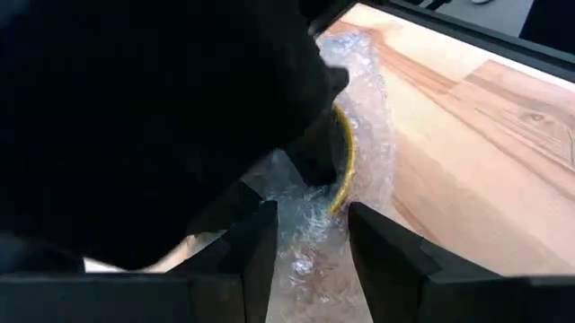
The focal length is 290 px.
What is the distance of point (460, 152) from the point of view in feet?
0.641

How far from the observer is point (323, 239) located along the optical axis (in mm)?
113

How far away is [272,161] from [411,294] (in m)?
0.085

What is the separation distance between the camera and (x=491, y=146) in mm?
187

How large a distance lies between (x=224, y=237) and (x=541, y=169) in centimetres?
18.8

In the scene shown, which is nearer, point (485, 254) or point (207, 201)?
point (207, 201)

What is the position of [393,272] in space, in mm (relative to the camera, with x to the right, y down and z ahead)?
(25, 26, 71)

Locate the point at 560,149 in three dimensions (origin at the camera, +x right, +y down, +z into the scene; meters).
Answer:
(0.158, -0.009, 0.168)

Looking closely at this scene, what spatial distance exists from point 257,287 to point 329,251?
52 millimetres

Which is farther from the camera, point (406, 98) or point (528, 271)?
point (406, 98)

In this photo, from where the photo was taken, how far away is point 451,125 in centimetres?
20.9

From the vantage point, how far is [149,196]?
49 mm

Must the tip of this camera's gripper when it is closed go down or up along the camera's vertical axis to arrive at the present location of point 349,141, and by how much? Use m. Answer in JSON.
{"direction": "up", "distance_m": 0.029}

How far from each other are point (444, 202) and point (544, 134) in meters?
0.073

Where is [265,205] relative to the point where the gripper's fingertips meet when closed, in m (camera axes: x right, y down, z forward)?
(-0.019, -0.005, -0.008)

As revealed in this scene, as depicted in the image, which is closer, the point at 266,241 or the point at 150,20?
the point at 150,20

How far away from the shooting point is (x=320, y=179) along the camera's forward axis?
12.2cm

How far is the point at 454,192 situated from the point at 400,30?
0.186 meters

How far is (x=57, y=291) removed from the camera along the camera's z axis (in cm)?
3.4

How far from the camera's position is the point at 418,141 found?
0.215 metres

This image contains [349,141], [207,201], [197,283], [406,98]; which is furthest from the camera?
[406,98]

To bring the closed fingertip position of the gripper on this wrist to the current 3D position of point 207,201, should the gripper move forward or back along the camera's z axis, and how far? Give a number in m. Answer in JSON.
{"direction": "back", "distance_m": 0.055}

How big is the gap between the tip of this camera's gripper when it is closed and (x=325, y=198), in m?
0.010

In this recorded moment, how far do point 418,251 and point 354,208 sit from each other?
0.034 metres

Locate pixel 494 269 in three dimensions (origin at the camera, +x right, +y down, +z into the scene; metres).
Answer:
(0.108, 0.055, 0.152)

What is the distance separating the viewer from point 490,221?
0.541ft

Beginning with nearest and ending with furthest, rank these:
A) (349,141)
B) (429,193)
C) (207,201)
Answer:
1. (207,201)
2. (349,141)
3. (429,193)
